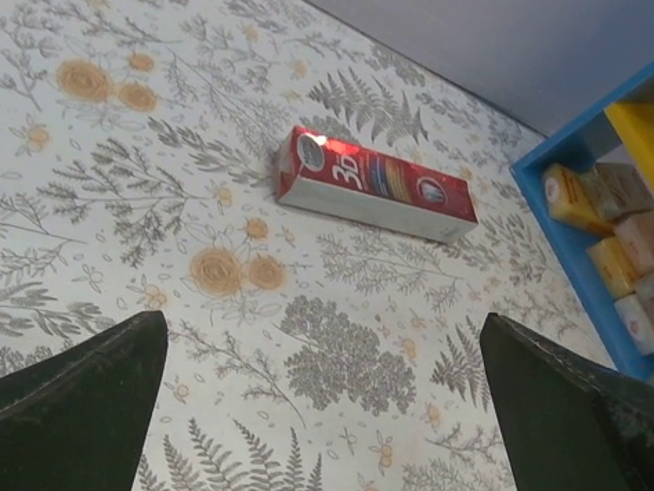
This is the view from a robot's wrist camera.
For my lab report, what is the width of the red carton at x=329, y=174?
Around 0.064 metres
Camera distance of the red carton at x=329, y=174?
Around 0.459 metres
